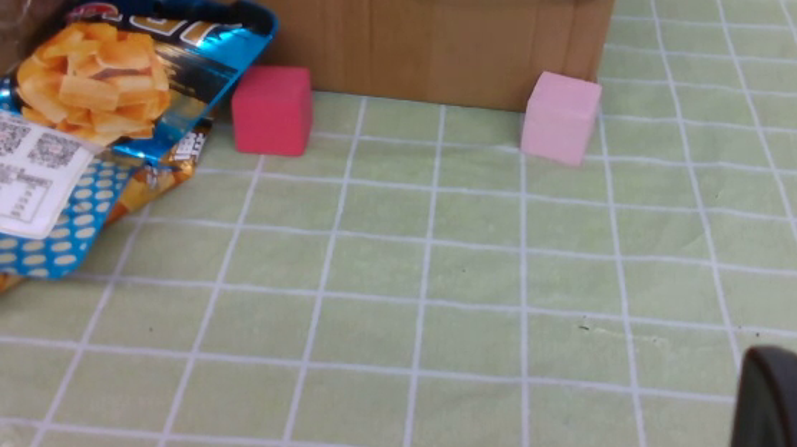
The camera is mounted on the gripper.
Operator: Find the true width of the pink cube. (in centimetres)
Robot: 4.0
